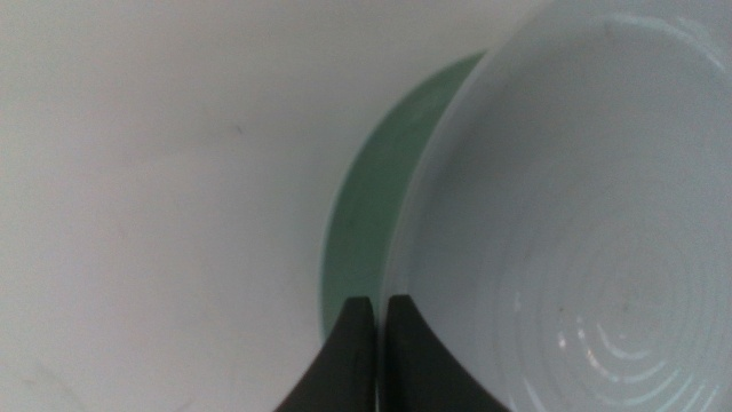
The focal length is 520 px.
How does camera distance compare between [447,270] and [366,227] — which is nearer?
[447,270]

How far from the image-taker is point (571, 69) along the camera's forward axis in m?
0.14

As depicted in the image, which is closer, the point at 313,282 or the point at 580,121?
the point at 580,121

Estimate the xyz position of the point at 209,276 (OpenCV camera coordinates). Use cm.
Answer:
(-5.5, 2.3, 17.8)

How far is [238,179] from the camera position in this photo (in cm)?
18.4

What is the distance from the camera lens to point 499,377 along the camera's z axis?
5.68 inches

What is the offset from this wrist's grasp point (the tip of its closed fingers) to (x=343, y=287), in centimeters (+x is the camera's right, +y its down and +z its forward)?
(-1.4, 0.0, 6.9)

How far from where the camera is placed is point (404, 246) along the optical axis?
15.3 cm

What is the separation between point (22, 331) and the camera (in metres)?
0.16

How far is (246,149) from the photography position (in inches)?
7.31

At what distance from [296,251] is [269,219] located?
15mm

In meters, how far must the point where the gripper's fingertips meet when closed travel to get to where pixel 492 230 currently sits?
0.04

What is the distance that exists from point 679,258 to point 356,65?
0.13m

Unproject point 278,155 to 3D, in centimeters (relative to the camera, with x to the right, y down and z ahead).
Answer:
(-3.4, -1.9, 18.8)

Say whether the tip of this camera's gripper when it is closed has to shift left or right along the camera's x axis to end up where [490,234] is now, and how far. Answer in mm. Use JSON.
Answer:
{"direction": "right", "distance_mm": 29}

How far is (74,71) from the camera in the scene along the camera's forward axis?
0.570 feet

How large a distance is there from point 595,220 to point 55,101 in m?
0.17

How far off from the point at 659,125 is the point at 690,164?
0.051 ft

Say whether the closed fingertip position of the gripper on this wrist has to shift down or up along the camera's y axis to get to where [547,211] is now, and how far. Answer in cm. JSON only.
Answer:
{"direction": "up", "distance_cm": 2.8}

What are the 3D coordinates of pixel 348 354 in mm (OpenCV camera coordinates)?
(-4, 25, 90)

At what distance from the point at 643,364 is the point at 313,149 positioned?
12.8 cm

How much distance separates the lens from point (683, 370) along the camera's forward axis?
0.16 metres

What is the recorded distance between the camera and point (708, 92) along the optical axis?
5.99 inches

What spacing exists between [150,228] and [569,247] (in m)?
0.13

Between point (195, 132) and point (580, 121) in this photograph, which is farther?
point (195, 132)
